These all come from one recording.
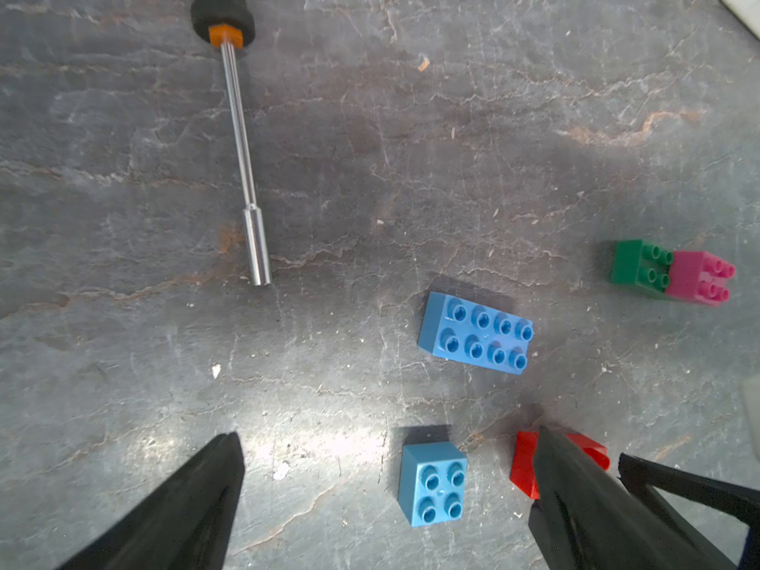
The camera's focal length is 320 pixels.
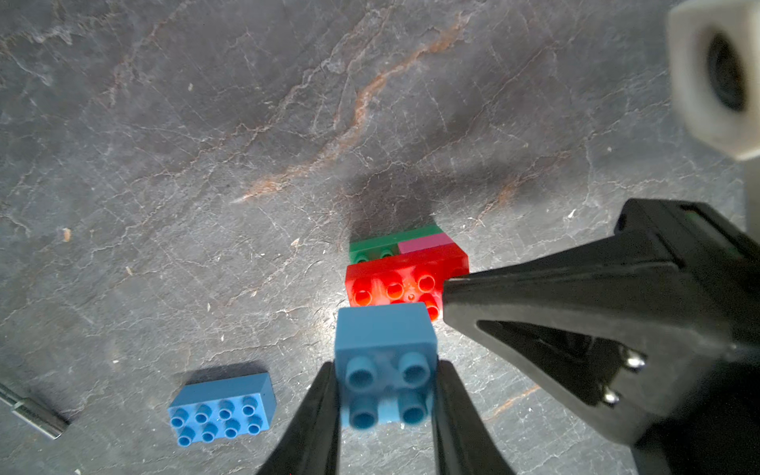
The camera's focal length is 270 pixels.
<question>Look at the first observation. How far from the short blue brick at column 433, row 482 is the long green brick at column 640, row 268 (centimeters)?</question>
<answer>Roughly 20.1 cm.</answer>
